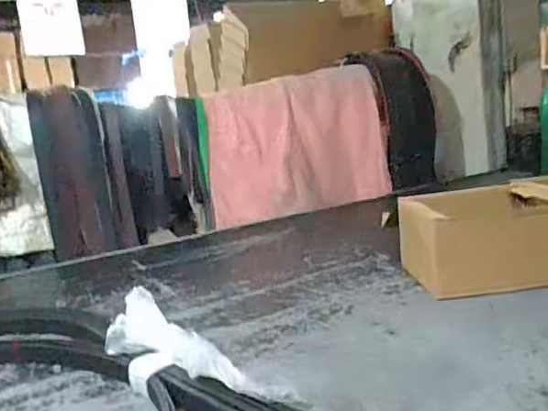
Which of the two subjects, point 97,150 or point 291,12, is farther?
point 291,12

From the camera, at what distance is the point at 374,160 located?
1758mm

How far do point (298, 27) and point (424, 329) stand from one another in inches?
57.49

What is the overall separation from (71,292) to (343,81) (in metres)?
1.055

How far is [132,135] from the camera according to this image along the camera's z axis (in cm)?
156.9

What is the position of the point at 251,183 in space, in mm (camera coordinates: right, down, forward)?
(-66, -67, 1654)

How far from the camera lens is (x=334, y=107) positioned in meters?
1.733

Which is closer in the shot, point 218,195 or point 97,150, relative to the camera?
point 97,150

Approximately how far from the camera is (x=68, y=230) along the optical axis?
143.9 centimetres

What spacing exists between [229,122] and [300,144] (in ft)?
0.753

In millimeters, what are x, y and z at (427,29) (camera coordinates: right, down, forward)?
(573, -657, 2067)

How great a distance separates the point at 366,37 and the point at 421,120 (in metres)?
0.508

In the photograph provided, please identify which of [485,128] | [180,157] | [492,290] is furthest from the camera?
[485,128]

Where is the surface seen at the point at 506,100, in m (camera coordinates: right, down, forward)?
(0.749, -0.339, 1.782)

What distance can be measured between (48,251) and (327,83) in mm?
955

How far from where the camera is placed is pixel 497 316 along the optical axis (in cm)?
75.3

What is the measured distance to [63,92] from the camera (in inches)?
56.29

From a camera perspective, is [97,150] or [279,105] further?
[279,105]

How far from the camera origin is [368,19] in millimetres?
2141

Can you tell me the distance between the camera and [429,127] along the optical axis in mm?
1838

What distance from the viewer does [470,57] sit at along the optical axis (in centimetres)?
192.3

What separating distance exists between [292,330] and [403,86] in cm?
123.8

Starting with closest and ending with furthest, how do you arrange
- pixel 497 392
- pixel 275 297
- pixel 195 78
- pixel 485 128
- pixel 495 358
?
pixel 497 392, pixel 495 358, pixel 275 297, pixel 485 128, pixel 195 78
